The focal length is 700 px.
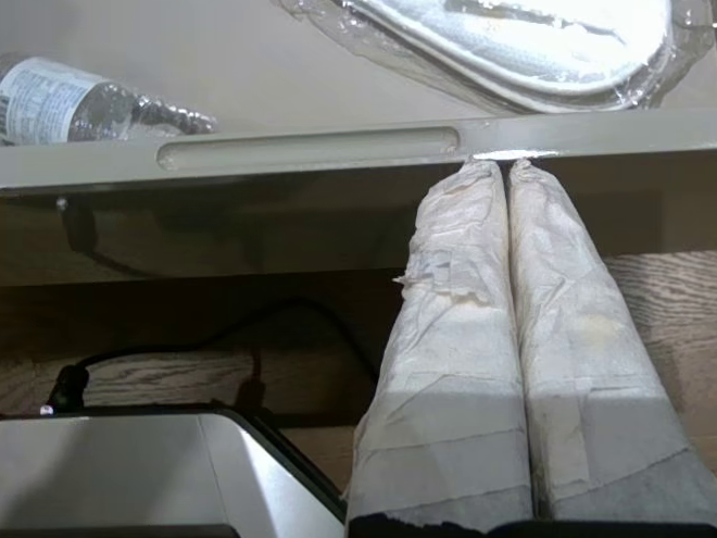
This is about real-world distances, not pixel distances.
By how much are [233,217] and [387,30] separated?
0.236 metres

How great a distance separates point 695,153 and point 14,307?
89.1 centimetres

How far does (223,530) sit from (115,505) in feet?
0.314

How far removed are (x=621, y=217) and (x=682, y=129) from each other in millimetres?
90

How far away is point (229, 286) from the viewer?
2.964 ft

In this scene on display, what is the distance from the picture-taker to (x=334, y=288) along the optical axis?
0.878 metres

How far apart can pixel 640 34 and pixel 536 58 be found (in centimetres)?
6.9

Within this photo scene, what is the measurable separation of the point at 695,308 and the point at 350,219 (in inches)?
24.24

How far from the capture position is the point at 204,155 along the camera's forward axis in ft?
0.959

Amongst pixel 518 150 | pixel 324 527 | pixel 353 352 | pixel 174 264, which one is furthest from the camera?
pixel 353 352

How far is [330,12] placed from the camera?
1.711 ft

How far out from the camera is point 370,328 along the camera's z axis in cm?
86.1

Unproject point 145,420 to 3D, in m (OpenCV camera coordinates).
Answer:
(-0.179, 0.129, 0.635)

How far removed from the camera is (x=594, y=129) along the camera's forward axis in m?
0.267

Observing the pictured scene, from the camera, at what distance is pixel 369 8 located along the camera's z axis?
49.8 cm

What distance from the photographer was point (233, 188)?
0.301 m

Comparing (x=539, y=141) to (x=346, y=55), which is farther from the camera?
(x=346, y=55)

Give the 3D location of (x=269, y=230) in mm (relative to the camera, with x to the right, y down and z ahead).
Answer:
(-43, -19, 360)

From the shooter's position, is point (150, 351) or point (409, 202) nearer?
point (409, 202)

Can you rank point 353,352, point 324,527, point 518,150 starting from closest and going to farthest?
point 518,150, point 324,527, point 353,352

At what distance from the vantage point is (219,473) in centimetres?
61.1

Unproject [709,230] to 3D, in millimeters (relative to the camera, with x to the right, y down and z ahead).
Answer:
(198, -21, 372)

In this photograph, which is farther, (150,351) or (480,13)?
(150,351)
